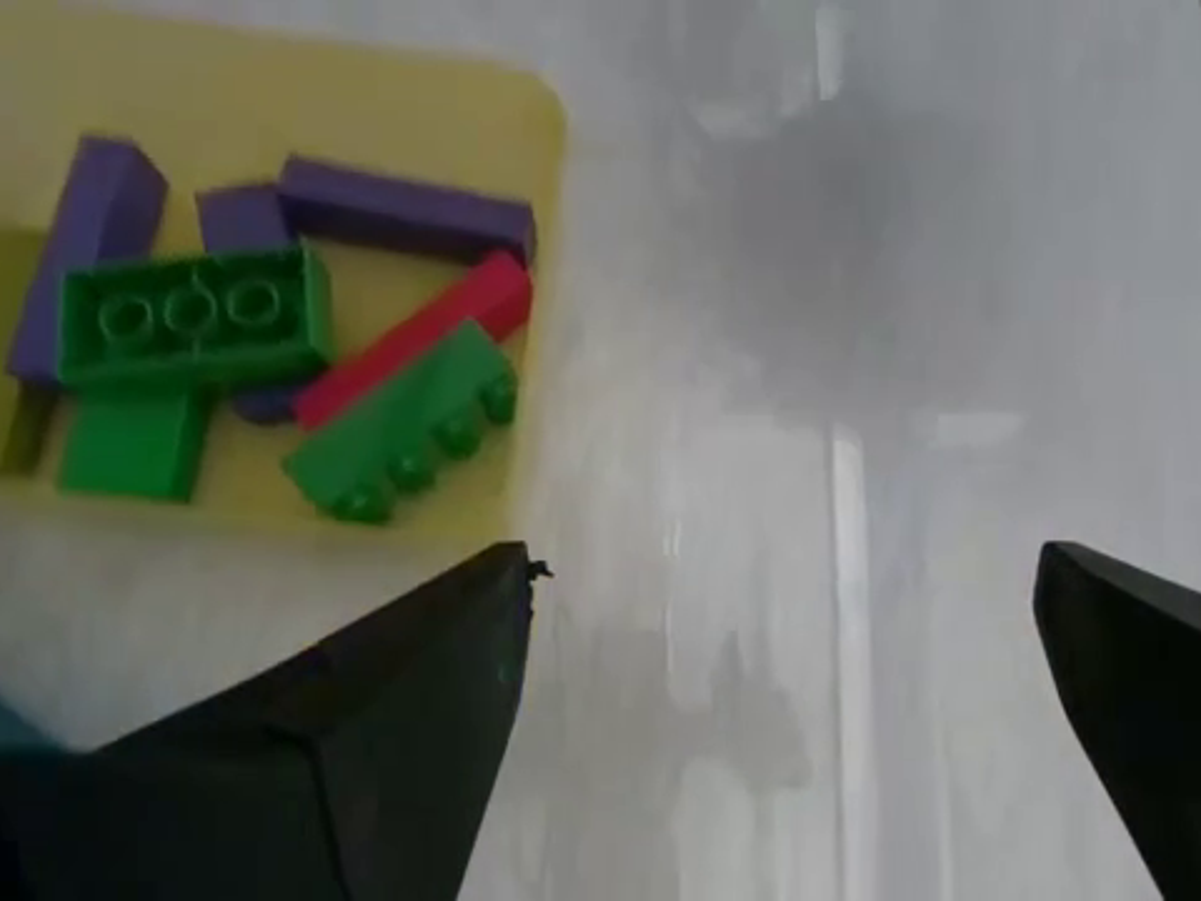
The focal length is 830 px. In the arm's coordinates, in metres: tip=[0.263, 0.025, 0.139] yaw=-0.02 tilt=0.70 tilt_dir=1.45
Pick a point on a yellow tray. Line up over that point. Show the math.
Yellow tray: pixel (436, 151)
Spot straight below the gripper: (690, 675)
Offset right in the picture: about -0.092 m
Offset up in the picture: about 0.174 m
Picture right, in the arm's axes = (cos(yaw), sin(yaw)) = (cos(-0.02), sin(-0.02)) = (1.000, -0.020)
Picture up, in the arm's axes = (-sin(yaw), cos(yaw)) = (0.020, 1.000)
Move = offset right * picture right + offset up * picture up = -0.092 * (1.000, -0.020) + 0.174 * (0.020, 1.000) = (-0.089, 0.176) m
New position = tip + move = (0.263, 0.025) + (-0.089, 0.176) = (0.174, 0.201) m
Distance to move = sqrt((-0.089)^2 + 0.176^2) = 0.197 m
Lined up before the move (within 0.02 m)? 0.197 >= 0.02, so no
